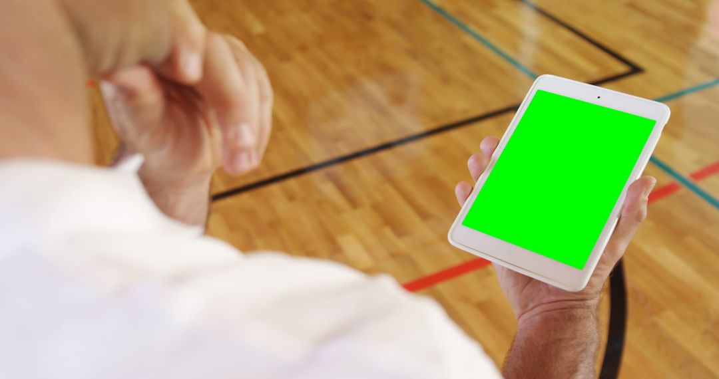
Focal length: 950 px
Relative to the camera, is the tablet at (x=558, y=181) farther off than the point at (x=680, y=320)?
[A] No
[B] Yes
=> [A] No
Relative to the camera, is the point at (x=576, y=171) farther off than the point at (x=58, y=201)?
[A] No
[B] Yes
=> [B] Yes
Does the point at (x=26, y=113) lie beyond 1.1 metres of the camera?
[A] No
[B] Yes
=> [A] No
